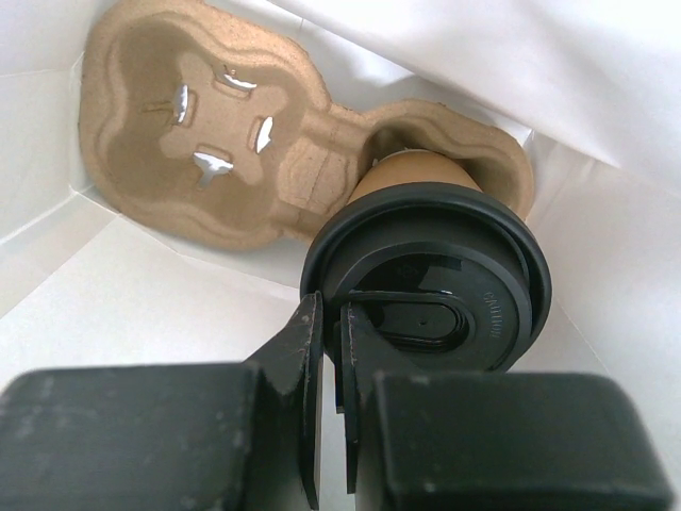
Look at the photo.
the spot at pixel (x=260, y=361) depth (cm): 9
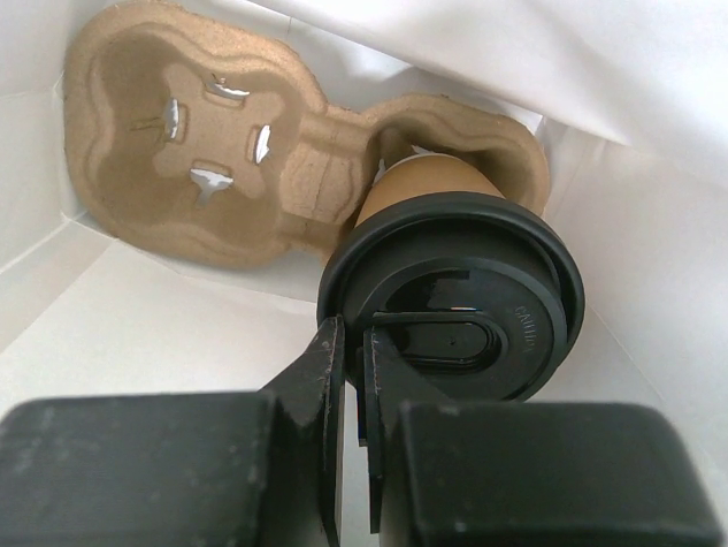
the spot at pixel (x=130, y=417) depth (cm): 3
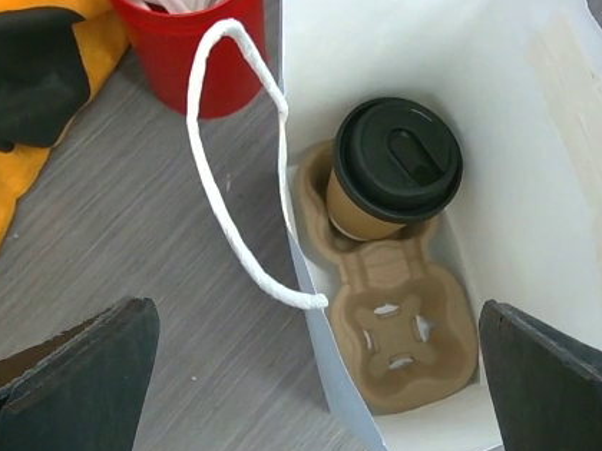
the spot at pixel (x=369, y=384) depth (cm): 41
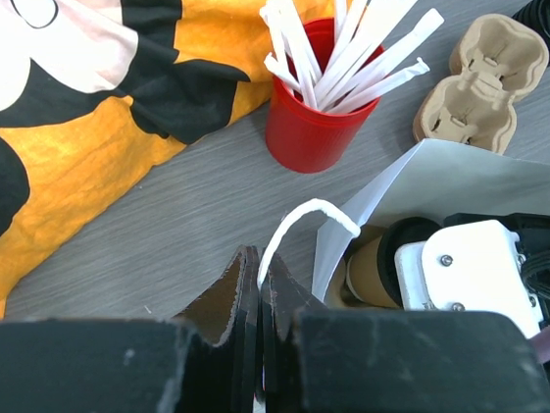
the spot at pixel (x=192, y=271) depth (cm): 45
